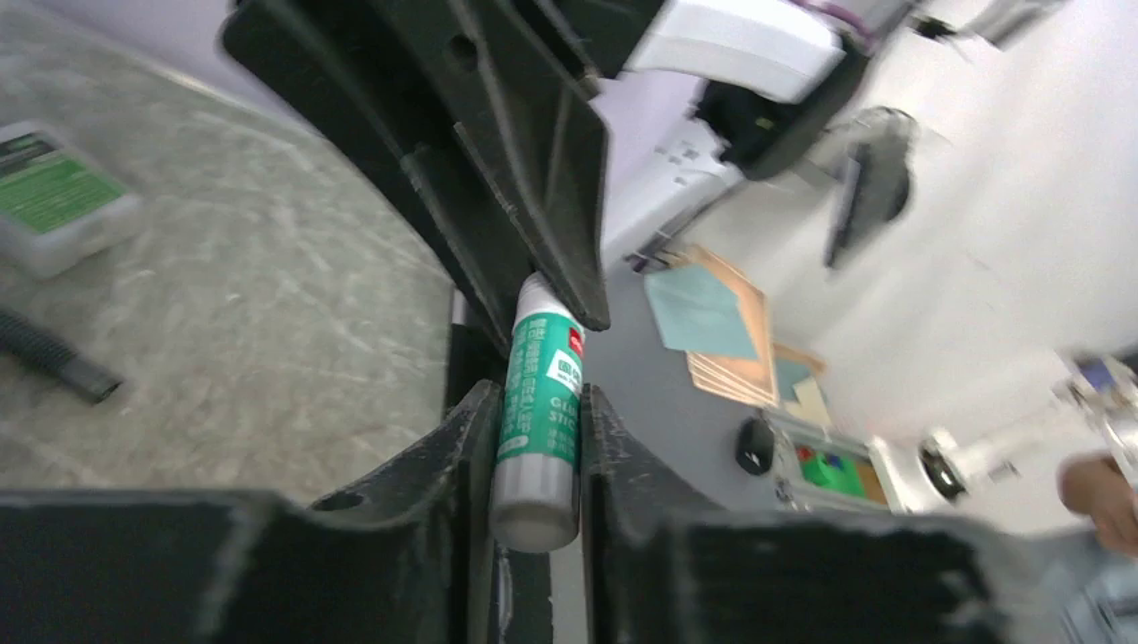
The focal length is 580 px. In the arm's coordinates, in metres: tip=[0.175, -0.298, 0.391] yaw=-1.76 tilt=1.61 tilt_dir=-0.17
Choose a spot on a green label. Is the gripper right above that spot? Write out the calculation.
Green label: at (542, 376)
Spot straight below the gripper: (543, 393)
Error right in the image ≈ -0.007 m
Error up in the image ≈ -0.004 m
Image right, in the arm's axes = (cos(yaw), sin(yaw)) = (cos(-1.76), sin(-1.76)) = (-0.188, -0.982)
Image up, in the arm's axes = (-sin(yaw), cos(yaw)) = (0.982, -0.188)
Move = error right × image right + error up × image up = -0.007 × (-0.188, -0.982) + (-0.004) × (0.982, -0.188) = (-0.003, 0.008) m
New position = tip + move = (0.175, -0.298) + (-0.003, 0.008) = (0.172, -0.290) m
Distance to move = √((-0.003)² + 0.008²) = 0.009 m
Lined up (within 0.02 m)? 0.009 < 0.02, so yes
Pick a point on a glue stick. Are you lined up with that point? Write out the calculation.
Glue stick: at (534, 472)
Spot straight below the gripper: (543, 393)
Error right in the image ≈ -0.009 m
Error up in the image ≈ -0.031 m
Image right, in the arm's axes = (cos(yaw), sin(yaw)) = (cos(-1.76), sin(-1.76)) = (-0.188, -0.982)
Image up, in the arm's axes = (-sin(yaw), cos(yaw)) = (0.982, -0.188)
Move = error right × image right + error up × image up = -0.009 × (-0.188, -0.982) + (-0.031) × (0.982, -0.188) = (-0.029, 0.015) m
New position = tip + move = (0.175, -0.298) + (-0.029, 0.015) = (0.146, -0.283) m
Distance to move = √((-0.029)² + 0.015²) = 0.033 m
Lined up (within 0.02 m)? 0.033 ≥ 0.02, so no
